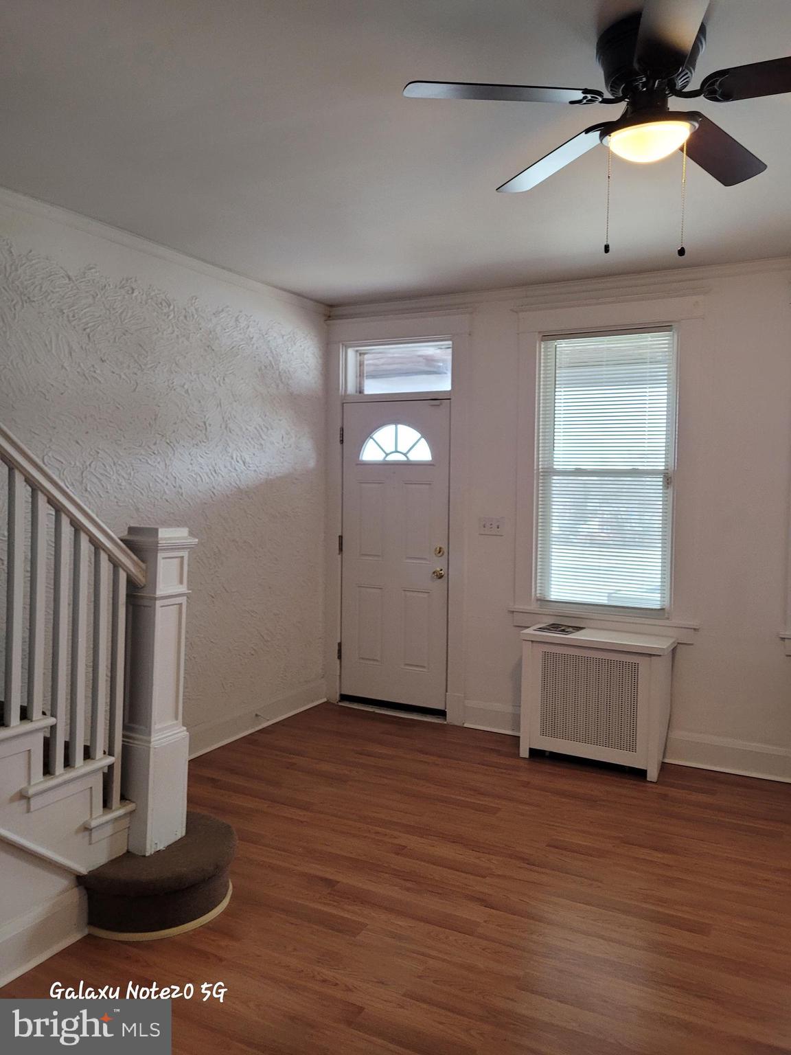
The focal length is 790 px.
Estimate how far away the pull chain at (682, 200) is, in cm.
214.5
